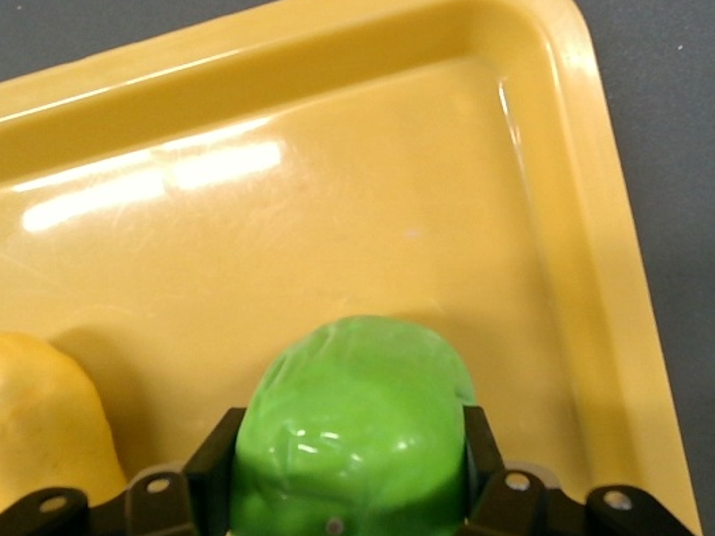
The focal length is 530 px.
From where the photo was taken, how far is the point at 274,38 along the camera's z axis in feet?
0.56

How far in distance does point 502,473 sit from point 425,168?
0.11 meters

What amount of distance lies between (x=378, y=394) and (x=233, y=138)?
0.12m

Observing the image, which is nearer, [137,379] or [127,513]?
[127,513]

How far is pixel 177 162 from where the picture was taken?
195mm

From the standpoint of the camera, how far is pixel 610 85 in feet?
0.58

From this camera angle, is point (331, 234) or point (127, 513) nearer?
point (127, 513)

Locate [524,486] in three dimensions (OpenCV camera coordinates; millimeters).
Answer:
(35, 46, 111)

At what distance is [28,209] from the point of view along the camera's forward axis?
202 millimetres

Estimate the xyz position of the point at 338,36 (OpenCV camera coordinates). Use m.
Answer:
(-0.006, -0.075, 0.169)

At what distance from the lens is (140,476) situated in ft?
0.39

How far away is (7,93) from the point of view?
0.576 ft

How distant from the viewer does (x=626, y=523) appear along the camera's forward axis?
9.7 cm

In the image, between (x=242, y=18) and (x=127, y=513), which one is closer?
(x=127, y=513)

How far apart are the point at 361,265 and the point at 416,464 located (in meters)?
0.09

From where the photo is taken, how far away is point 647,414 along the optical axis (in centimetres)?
16.3

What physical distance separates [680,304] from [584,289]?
0.04m
